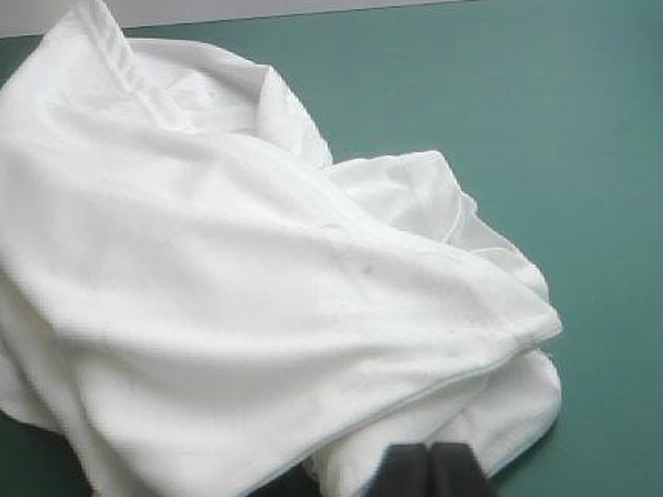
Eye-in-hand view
Is the T-shirt at column 234, row 288 right of the gripper or left of it? Answer: Going by the photo, left.
Project the fingertip-to-T-shirt at column 234, row 288 vector onto the approach axis: how long is it? Answer: Roughly 6.9 inches.
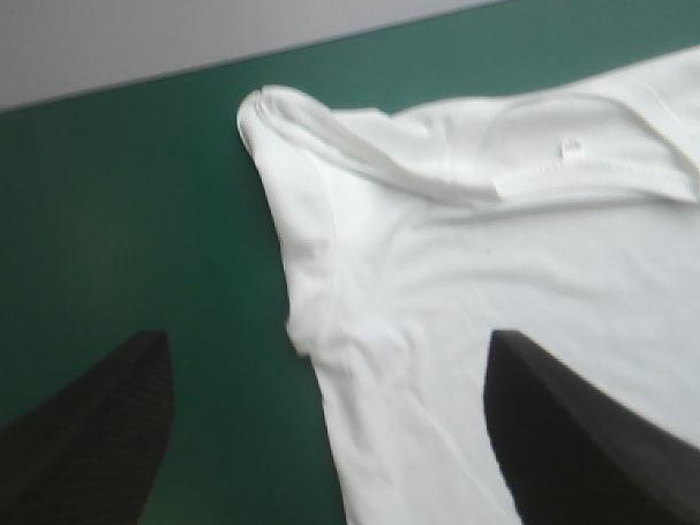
Is the T-shirt at column 517, row 238 right of the gripper or left of it? Answer: Going by the photo, right.
Project the fingertip-to-T-shirt at column 517, row 238 vector onto the approach axis: how long is it? Answer: Roughly 10.6 inches.
